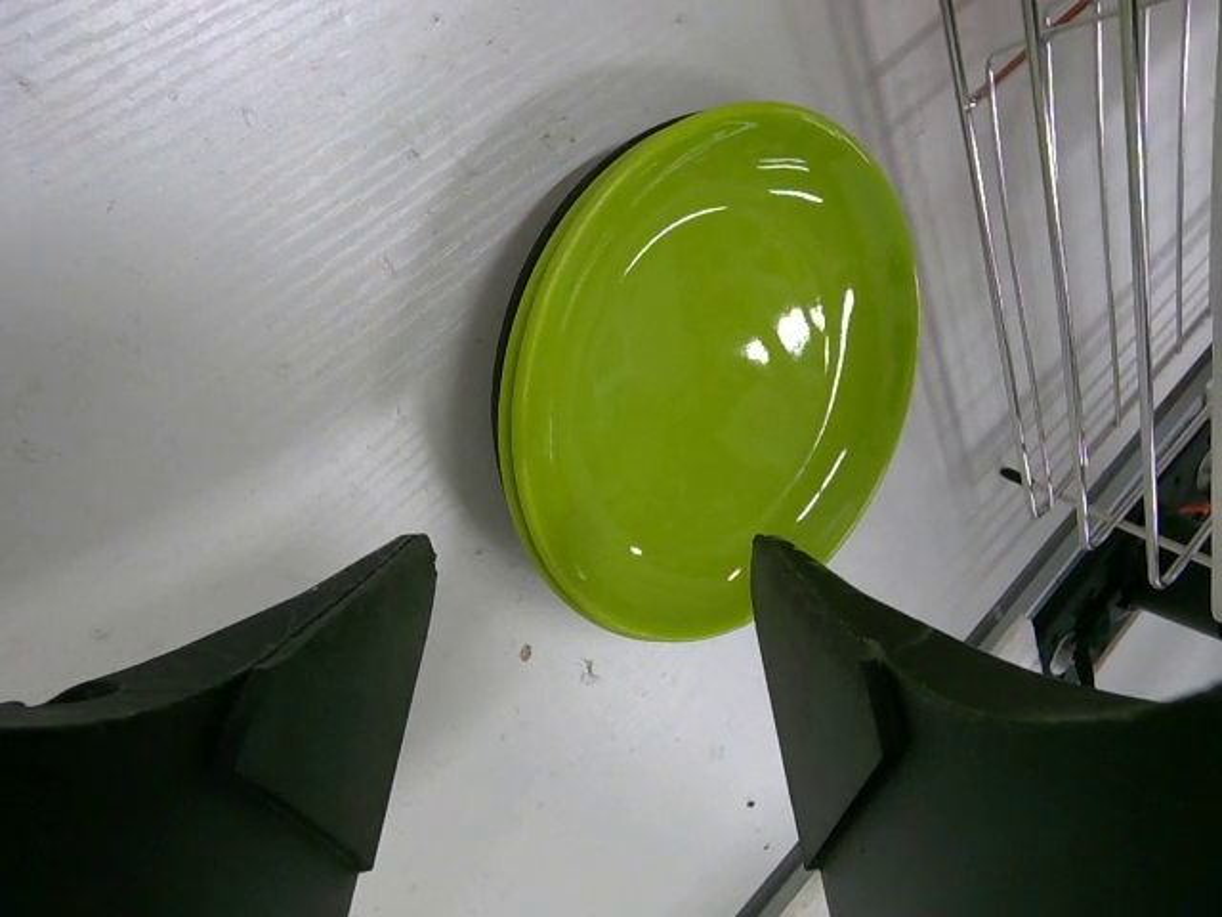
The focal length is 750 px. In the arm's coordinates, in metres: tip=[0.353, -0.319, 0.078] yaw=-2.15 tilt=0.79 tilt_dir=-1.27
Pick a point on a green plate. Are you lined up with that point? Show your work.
Green plate: pixel (711, 362)
Going straight down, the gripper lands at: (511, 500)
Error right in the image ≈ 0.073 m
Error up in the image ≈ 0.023 m
Image right, in the arm's axes = (cos(yaw), sin(yaw)) = (cos(-2.15), sin(-2.15)) = (-0.547, -0.837)
Image up, in the arm's axes = (-sin(yaw), cos(yaw)) = (0.837, -0.547)
Move = error right × image right + error up × image up = 0.073 × (-0.547, -0.837) + 0.023 × (0.837, -0.547) = (-0.021, -0.074) m
New position = tip + move = (0.353, -0.319) + (-0.021, -0.074) = (0.332, -0.393) m
Length of the move = √((-0.021)² + (-0.074)²) = 0.077 m
Lined up (within 0.02 m)? 0.077 ≥ 0.02, so no
